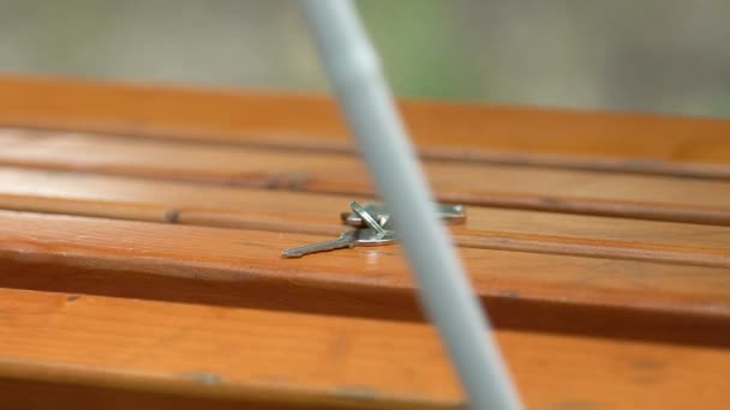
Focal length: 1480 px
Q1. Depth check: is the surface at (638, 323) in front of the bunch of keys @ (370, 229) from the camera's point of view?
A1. Yes

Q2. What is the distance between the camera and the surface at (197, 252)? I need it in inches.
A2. About 25.0 in

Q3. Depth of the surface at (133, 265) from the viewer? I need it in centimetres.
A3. About 63.0 cm

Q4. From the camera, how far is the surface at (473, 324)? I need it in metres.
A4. About 0.464 m

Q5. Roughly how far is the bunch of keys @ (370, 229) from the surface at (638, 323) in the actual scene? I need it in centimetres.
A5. About 14.2 cm

